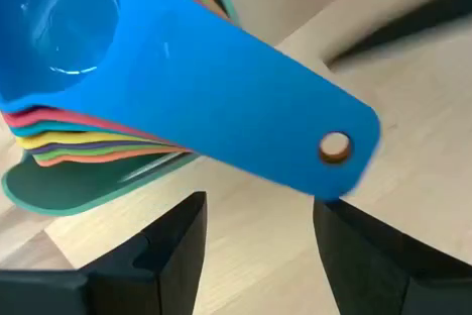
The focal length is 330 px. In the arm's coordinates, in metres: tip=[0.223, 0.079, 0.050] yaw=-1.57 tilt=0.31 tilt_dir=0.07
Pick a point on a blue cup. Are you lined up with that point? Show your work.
Blue cup: pixel (54, 32)
Where the gripper would land: (251, 179)
Error right in the picture ~ -0.068 m
Error up in the picture ~ 0.057 m
Picture right, in the arm's axes = (cos(yaw), sin(yaw)) = (cos(-1.57), sin(-1.57)) = (0.001, -1.000)
Picture up, in the arm's axes = (-sin(yaw), cos(yaw)) = (1.000, 0.001)
Move = error right * picture right + error up * picture up = -0.068 * (0.001, -1.000) + 0.057 * (1.000, 0.001) = (0.057, 0.068) m
New position = tip + move = (0.223, 0.079) + (0.057, 0.068) = (0.280, 0.147) m
Distance to move = sqrt(0.057**2 + 0.068**2) = 0.089 m
Lined up (within 0.02 m)? 0.089 >= 0.02, so no
